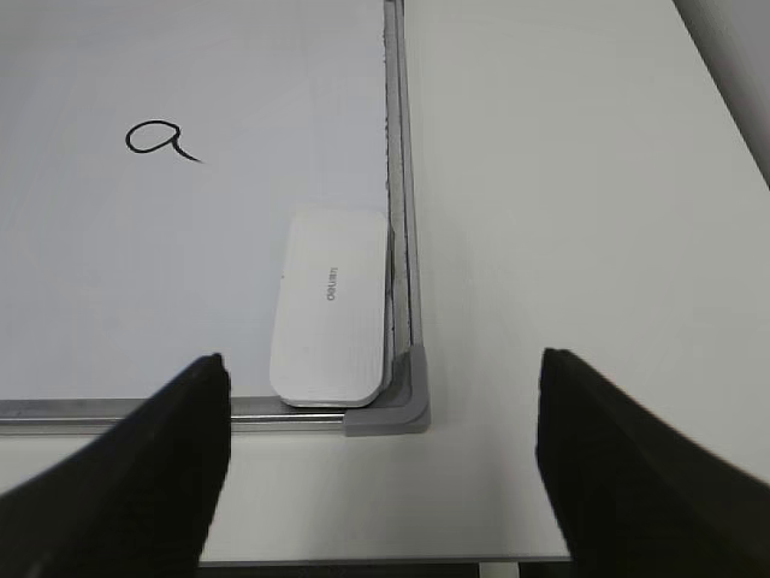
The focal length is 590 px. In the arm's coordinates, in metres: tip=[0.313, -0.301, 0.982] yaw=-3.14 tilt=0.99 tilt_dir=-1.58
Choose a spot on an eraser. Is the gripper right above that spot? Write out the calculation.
Eraser: pixel (331, 310)
Where the gripper would land: (370, 538)
Offset right in the image ≈ -0.022 m
Offset up in the image ≈ 0.116 m
Image right, in the arm's axes = (cos(yaw), sin(yaw)) = (cos(-3.14), sin(-3.14)) = (-1.000, -0.002)
Image up, in the arm's axes = (-sin(yaw), cos(yaw)) = (0.002, -1.000)
Move = offset right × image right + offset up × image up = -0.022 × (-1.000, -0.002) + 0.116 × (0.002, -1.000) = (0.022, -0.116) m
Target = tip + move = (0.313, -0.301) + (0.022, -0.116) = (0.335, -0.417) m
Length of the move = √(0.022² + (-0.116)²) = 0.118 m
Lined up (within 0.02 m)? 0.118 ≥ 0.02, so no
